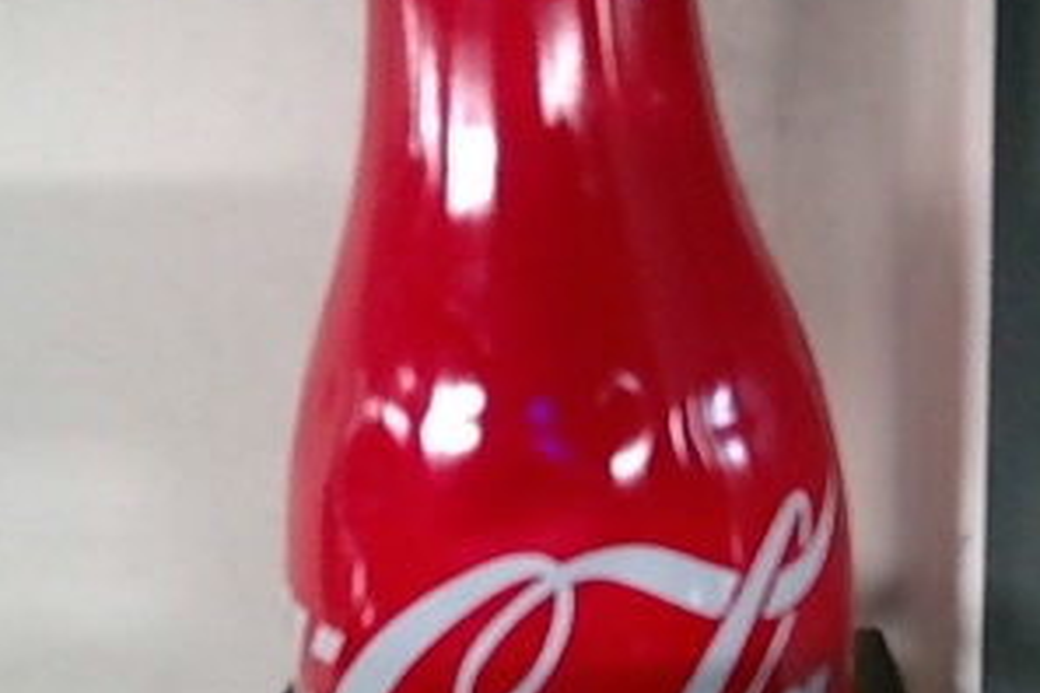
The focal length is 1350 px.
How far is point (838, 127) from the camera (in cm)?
16.2
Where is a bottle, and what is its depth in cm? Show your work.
Location: (576, 575)
Edges: (319, 331), (795, 322)
Size in pixels = √((795 - 319)² + (331 - 322)²) = 476 px
Actual size ≈ 3.8 cm
Distance from the camera = focal length × actual size / size in pixels = 1350 × 3.8 / 476 = 10.8 cm
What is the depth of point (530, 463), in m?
0.099
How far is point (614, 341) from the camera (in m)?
0.100
